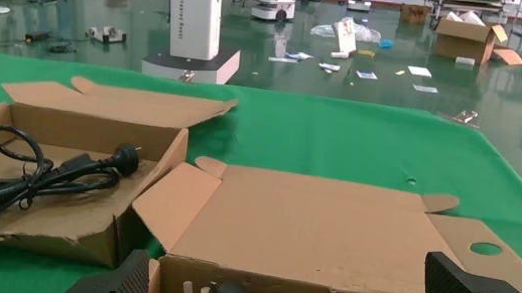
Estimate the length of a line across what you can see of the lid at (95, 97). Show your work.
Physical size ≈ 31.1 cm
Opposite edges: (3, 84), (216, 116)
Size in the image = sqrt((216 - 3)^2 + (116 - 84)^2) = 215 px
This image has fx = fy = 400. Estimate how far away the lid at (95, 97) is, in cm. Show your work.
Distance from the camera = focal length * physical size / size in the image = 400 * 31.1 / 215 = 57.9 cm
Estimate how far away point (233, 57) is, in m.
2.832
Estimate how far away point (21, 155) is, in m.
0.451
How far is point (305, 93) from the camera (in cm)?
305.3
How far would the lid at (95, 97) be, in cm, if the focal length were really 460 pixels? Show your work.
Distance from the camera = focal length * physical size / size in the image = 460 * 31.1 / 215 = 66.5 cm
